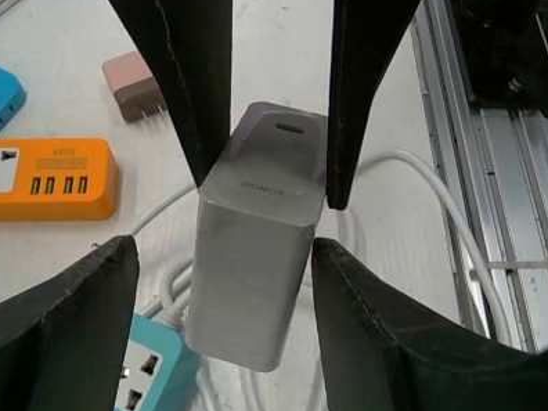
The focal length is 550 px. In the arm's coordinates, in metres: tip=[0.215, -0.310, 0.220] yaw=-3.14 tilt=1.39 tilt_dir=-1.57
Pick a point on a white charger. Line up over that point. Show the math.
White charger: at (262, 194)
Spot straight below the gripper: (221, 250)
Error right in the picture ≈ 0.011 m
Error up in the picture ≈ 0.005 m
Picture right, in the arm's axes = (cos(yaw), sin(yaw)) = (cos(-3.14), sin(-3.14)) = (-1.000, -0.002)
Picture up, in the arm's axes = (-sin(yaw), cos(yaw)) = (0.002, -1.000)
Move = error right × picture right + error up × picture up = 0.011 × (-1.000, -0.002) + 0.005 × (0.002, -1.000) = (-0.011, -0.005) m
New position = tip + move = (0.215, -0.310) + (-0.011, -0.005) = (0.204, -0.315) m
Length of the move = √((-0.011)² + (-0.005)²) = 0.012 m
Lined up before moving (within 0.02 m)? 0.012 < 0.02, so yes
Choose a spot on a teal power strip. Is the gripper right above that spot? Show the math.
Teal power strip: at (161, 367)
Spot straight below the gripper: (221, 250)
Error right in the picture ≈ -0.040 m
Error up in the picture ≈ -0.001 m
Picture right, in the arm's axes = (cos(yaw), sin(yaw)) = (cos(-3.14), sin(-3.14)) = (-1.000, -0.002)
Picture up, in the arm's axes = (-sin(yaw), cos(yaw)) = (0.002, -1.000)
Move = error right × picture right + error up × picture up = -0.040 × (-1.000, -0.002) + (-0.001) × (0.002, -1.000) = (0.040, 0.001) m
New position = tip + move = (0.215, -0.310) + (0.040, 0.001) = (0.255, -0.309) m
Length of the move = √(0.040² + 0.001²) = 0.040 m
Lined up (within 0.02 m)? 0.040 ≥ 0.02, so no
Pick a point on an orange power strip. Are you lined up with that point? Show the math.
Orange power strip: at (28, 177)
Spot straight below the gripper: (221, 250)
Error right in the picture ≈ -0.139 m
Error up in the picture ≈ 0.122 m
Picture right, in the arm's axes = (cos(yaw), sin(yaw)) = (cos(-3.14), sin(-3.14)) = (-1.000, -0.002)
Picture up, in the arm's axes = (-sin(yaw), cos(yaw)) = (0.002, -1.000)
Move = error right × picture right + error up × picture up = -0.139 × (-1.000, -0.002) + 0.122 × (0.002, -1.000) = (0.139, -0.122) m
New position = tip + move = (0.215, -0.310) + (0.139, -0.122) = (0.354, -0.432) m
Length of the move = √(0.139² + (-0.122)²) = 0.185 m
Lined up (within 0.02 m)? 0.185 ≥ 0.02, so no
